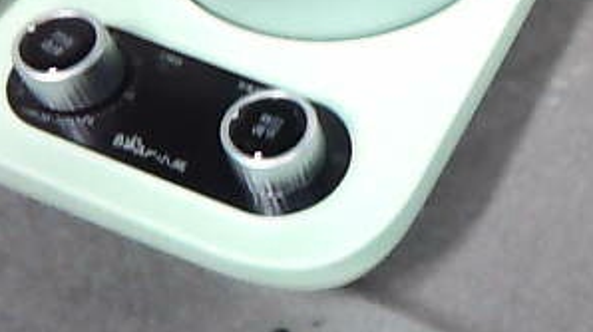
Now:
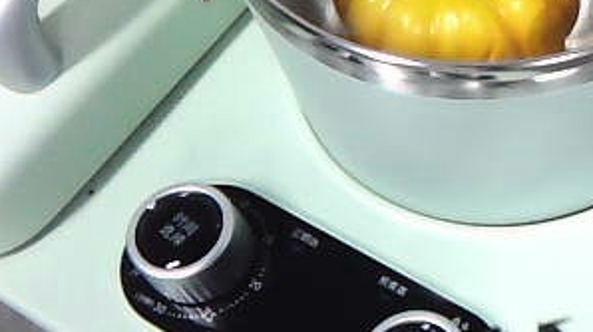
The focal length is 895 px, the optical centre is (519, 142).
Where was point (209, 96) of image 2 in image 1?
out of view
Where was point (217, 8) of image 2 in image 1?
out of view
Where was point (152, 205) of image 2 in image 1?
[32, 29]
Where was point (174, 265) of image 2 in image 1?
[55, 69]
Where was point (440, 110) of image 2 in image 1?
out of view
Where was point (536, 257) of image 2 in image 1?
[370, 60]
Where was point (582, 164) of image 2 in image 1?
out of view
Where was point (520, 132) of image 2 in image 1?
out of view
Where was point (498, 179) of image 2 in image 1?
out of view
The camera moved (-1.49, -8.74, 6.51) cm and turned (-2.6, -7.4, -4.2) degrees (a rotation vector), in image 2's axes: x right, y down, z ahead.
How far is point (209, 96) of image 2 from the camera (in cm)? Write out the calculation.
In image 1: out of view, so can't triangulate
Depth ≈ 32.1 cm
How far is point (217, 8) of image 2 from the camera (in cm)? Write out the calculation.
In image 1: out of view, so can't triangulate
Depth ≈ 32.3 cm
